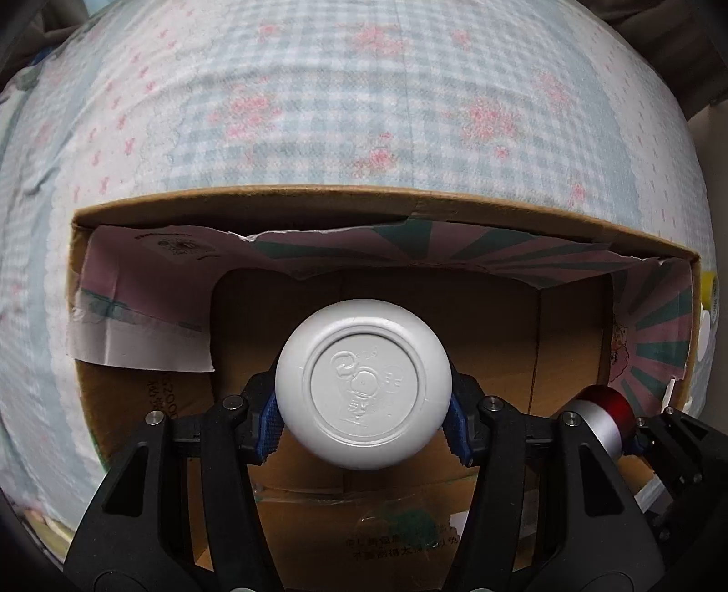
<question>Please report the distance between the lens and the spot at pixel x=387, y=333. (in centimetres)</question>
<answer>7.7 cm</answer>
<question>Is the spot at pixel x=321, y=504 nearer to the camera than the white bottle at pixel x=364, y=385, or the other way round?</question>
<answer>the white bottle at pixel x=364, y=385</answer>
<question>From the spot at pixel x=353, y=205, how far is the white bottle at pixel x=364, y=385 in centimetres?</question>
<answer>4.9 cm</answer>
